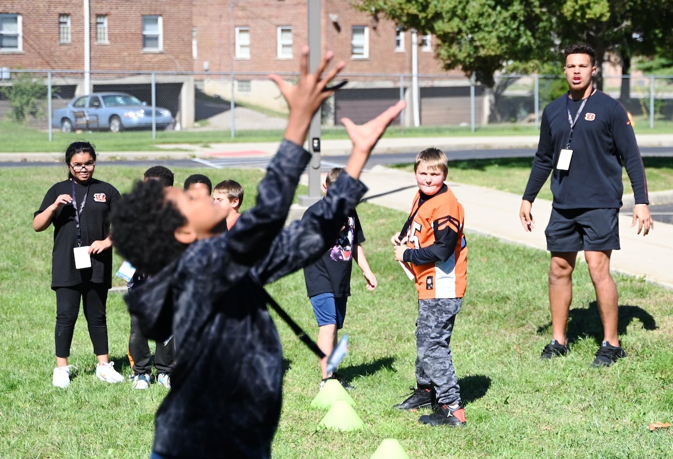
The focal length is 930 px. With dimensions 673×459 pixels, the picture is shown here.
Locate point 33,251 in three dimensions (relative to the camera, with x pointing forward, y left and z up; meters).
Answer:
(11.73, 3.84, -0.28)

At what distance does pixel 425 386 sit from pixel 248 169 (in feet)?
39.0

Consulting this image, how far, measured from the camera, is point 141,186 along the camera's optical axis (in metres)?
2.86

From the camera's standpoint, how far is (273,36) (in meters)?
46.8

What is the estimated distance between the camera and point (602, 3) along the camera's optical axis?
17848 mm

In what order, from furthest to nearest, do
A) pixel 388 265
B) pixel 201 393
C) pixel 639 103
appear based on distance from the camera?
pixel 639 103, pixel 388 265, pixel 201 393

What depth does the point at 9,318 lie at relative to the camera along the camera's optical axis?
8980 millimetres

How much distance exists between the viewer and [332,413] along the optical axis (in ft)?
19.3

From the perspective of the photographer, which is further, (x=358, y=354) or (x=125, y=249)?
(x=358, y=354)

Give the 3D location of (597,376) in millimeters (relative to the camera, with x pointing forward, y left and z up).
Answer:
(6934, -1923, -1083)

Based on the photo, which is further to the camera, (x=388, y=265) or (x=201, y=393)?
(x=388, y=265)

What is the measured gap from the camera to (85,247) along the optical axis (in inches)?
265

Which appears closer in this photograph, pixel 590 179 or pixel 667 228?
pixel 590 179

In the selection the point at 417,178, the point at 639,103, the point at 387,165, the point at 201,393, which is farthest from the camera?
the point at 639,103

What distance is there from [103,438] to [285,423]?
3.78 ft

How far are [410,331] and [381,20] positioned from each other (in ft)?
130

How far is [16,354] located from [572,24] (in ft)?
49.5

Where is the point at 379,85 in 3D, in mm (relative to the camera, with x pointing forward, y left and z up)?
(46281, -2120, 7149)

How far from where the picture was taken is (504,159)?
2254cm

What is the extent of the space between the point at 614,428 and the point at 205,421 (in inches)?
148

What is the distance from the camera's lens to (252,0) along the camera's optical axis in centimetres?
4712

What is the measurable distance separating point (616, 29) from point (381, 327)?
13885 mm

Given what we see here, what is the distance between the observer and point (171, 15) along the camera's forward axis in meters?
41.8
